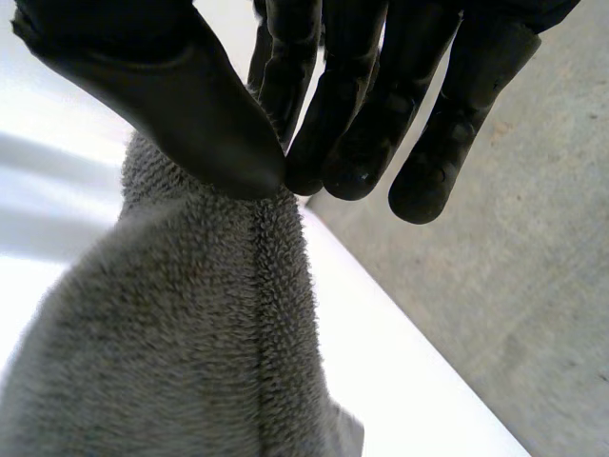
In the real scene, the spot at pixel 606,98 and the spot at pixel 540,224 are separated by 23.1 centimetres, point to point.
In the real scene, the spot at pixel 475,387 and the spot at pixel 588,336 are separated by 20.2 centimetres, point to point.
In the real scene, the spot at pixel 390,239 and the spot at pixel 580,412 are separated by 44.5 centimetres, point to point.
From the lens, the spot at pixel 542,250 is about 64.2 centimetres away.
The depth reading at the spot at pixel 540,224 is 65.3 centimetres.
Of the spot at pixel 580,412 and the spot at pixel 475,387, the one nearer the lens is the spot at pixel 580,412.
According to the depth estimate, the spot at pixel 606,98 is 62.0 centimetres from the camera.
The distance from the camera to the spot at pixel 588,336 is 57.8 centimetres.
